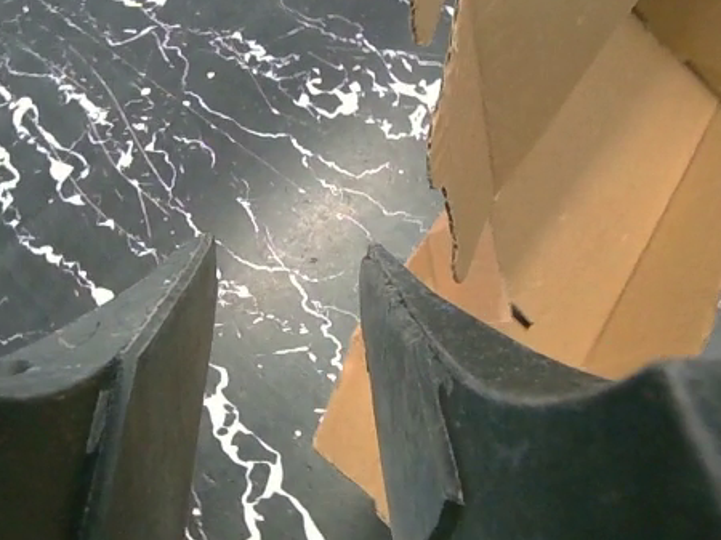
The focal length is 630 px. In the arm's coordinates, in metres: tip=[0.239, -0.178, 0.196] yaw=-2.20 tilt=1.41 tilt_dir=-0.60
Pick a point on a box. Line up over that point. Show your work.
Box: at (630, 82)
Where the gripper would land: (370, 409)
Error right in the picture: about 0.141 m
Error up in the picture: about 0.136 m
Picture right, in the arm's axes = (cos(yaw), sin(yaw)) = (cos(-2.20), sin(-2.20)) = (-0.589, -0.808)
Picture up, in the arm's axes = (-sin(yaw), cos(yaw)) = (0.808, -0.589)
Move = error right * picture right + error up * picture up = 0.141 * (-0.589, -0.808) + 0.136 * (0.808, -0.589) = (0.027, -0.194) m
New position = tip + move = (0.239, -0.178) + (0.027, -0.194) = (0.266, -0.372) m
Distance to move = sqrt(0.027^2 + (-0.194)^2) = 0.196 m
Lined up already (within 0.02 m)? 0.196 >= 0.02, so no
